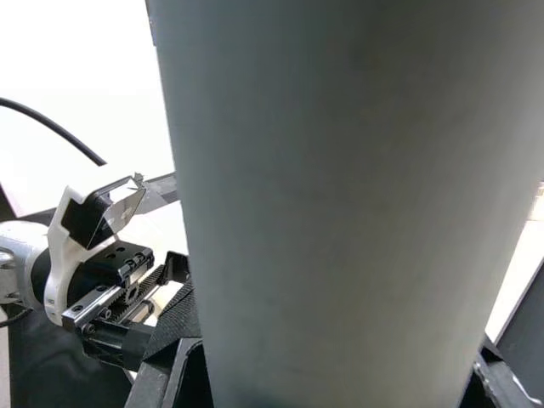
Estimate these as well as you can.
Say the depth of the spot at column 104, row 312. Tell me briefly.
About 202 millimeters.
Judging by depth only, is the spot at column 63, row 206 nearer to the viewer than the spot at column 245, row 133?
No.
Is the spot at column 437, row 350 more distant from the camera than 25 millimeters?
Yes.
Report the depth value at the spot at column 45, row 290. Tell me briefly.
Roughly 205 millimeters from the viewpoint.
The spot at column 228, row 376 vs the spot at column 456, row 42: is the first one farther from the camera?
Yes.
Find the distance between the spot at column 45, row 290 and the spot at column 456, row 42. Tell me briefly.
Roughly 241 millimeters in a straight line.
